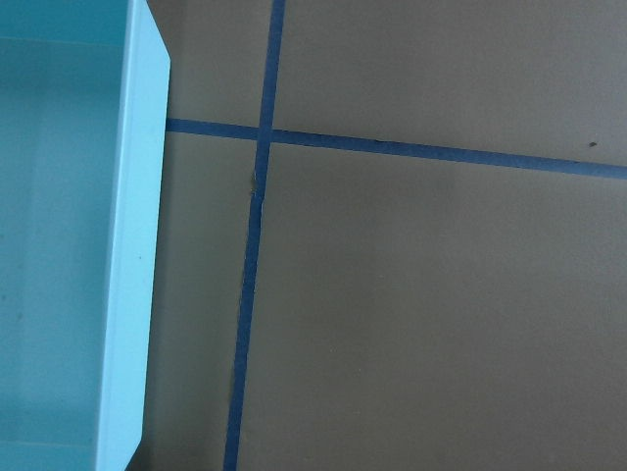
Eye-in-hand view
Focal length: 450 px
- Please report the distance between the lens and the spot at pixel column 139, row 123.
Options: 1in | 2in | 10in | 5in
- 10in
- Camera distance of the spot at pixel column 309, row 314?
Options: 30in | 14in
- 14in
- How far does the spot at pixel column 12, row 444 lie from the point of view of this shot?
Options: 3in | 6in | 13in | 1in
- 13in
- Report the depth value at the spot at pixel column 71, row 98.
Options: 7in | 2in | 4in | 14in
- 14in
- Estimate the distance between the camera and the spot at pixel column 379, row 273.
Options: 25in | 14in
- 14in
